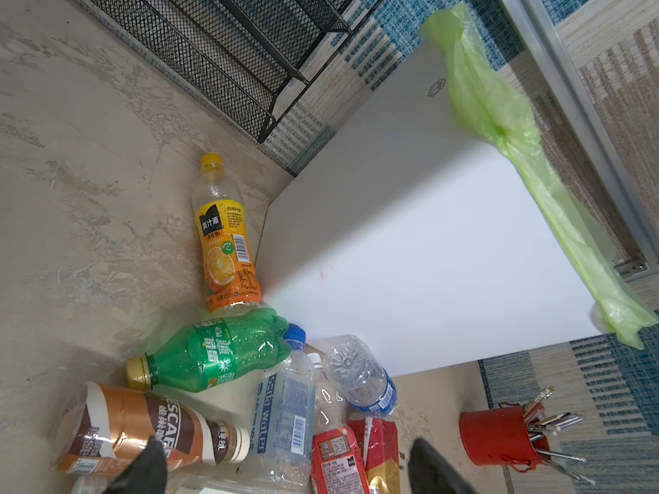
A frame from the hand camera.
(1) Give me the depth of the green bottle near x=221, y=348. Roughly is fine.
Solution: It's 30 centimeters away.
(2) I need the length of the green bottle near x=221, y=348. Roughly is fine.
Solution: Maybe 15 centimeters.
